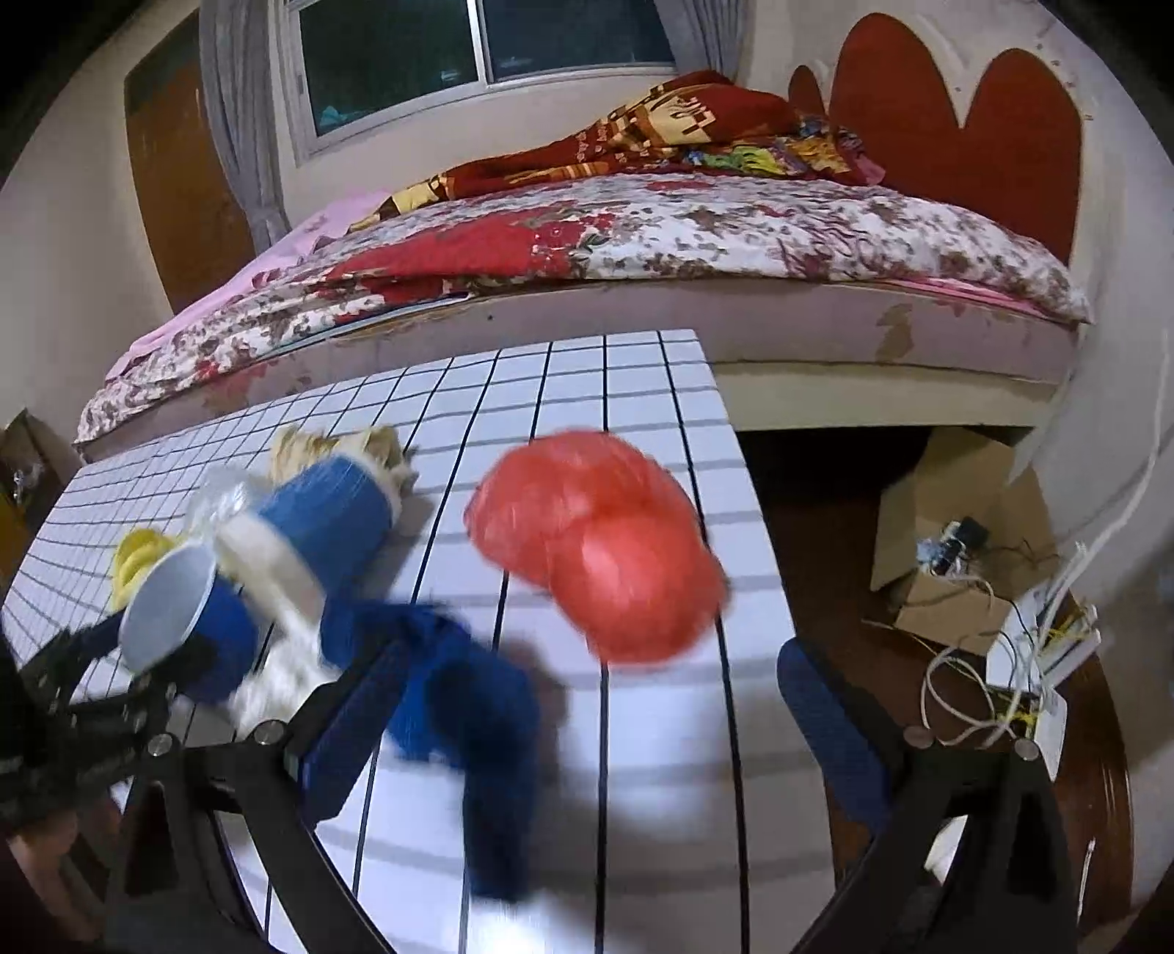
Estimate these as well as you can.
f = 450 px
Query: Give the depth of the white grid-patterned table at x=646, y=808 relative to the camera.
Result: About 12.5 cm.
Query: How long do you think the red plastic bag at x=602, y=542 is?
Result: About 10.8 cm.
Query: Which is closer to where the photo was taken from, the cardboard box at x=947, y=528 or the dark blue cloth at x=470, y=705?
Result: The dark blue cloth.
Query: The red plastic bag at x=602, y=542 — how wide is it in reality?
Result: About 6.8 cm.
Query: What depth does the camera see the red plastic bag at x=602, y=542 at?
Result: About 15.3 cm.
